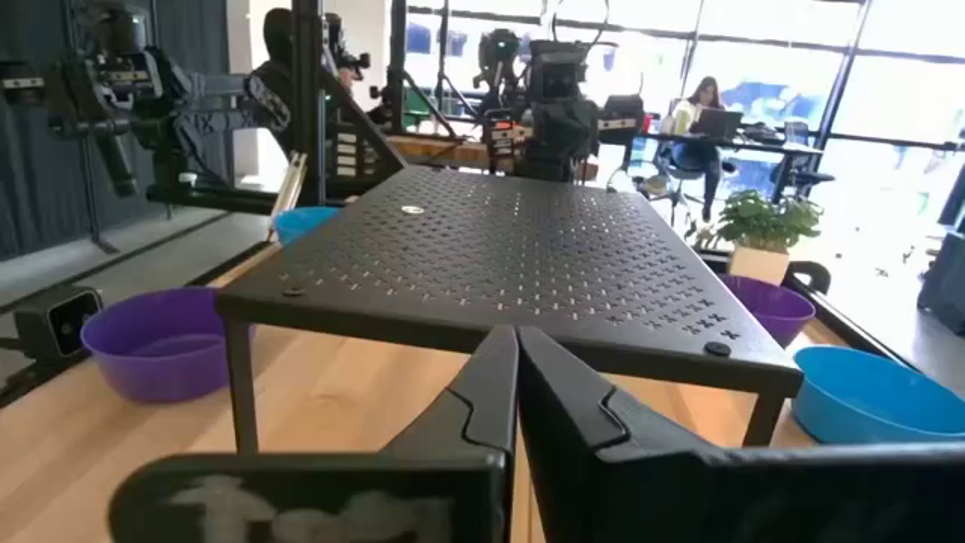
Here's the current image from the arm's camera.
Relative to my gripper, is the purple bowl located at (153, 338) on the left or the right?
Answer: left
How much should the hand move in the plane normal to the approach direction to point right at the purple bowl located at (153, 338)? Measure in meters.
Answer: 0.287m to the left, 0.142m down
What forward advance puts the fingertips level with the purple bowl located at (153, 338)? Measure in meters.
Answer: 0.266m
